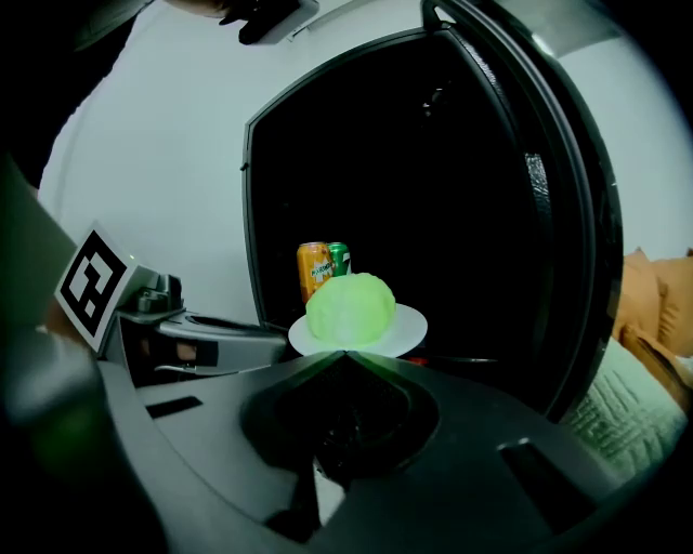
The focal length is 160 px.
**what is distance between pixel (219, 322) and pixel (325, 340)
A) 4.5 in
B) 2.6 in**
A

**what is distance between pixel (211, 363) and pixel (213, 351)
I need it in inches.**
0.4 in

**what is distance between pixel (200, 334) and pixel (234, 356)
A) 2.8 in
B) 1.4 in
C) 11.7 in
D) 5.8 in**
B

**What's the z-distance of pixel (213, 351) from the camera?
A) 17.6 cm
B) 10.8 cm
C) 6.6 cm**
B

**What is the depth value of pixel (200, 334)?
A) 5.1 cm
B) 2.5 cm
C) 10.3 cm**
C

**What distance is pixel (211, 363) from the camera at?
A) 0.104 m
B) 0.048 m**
A

